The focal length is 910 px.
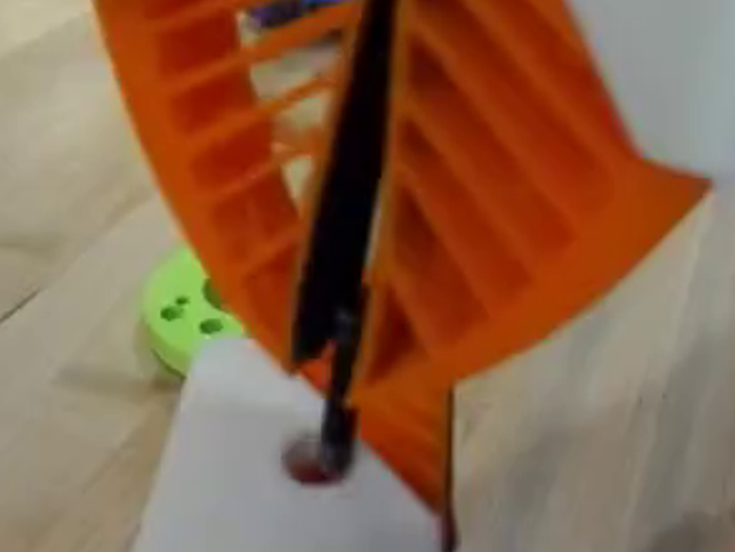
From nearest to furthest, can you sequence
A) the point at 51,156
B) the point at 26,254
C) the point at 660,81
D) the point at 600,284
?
the point at 660,81 < the point at 600,284 < the point at 26,254 < the point at 51,156

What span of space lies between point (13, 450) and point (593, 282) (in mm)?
300

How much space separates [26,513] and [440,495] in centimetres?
24.6

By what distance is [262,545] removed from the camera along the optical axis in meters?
0.120

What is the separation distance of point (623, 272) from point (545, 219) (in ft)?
0.041

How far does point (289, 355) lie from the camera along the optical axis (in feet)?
0.489

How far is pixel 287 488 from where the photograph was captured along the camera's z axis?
12.8 centimetres

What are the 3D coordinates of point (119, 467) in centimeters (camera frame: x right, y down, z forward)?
(-9.3, 7.2, 35.7)

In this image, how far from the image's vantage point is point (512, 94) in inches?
4.61

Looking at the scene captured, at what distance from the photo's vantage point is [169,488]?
12.7cm

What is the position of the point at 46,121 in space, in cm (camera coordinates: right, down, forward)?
(-19.1, -9.3, 56.0)

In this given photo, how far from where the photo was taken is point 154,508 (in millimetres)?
124

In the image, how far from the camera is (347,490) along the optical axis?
13.1 centimetres

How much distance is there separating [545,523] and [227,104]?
24.8cm

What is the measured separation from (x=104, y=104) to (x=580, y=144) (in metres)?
0.510

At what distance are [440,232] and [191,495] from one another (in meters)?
0.049

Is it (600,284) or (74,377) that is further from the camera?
(74,377)

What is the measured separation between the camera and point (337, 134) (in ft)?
0.424

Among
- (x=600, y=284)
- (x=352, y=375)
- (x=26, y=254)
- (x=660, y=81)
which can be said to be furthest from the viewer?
(x=26, y=254)

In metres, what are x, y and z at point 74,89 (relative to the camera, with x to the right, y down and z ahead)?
(-0.186, -0.119, 0.593)

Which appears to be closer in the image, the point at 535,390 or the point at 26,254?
the point at 535,390

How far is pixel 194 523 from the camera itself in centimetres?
12.2

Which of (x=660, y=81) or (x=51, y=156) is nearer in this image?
(x=660, y=81)
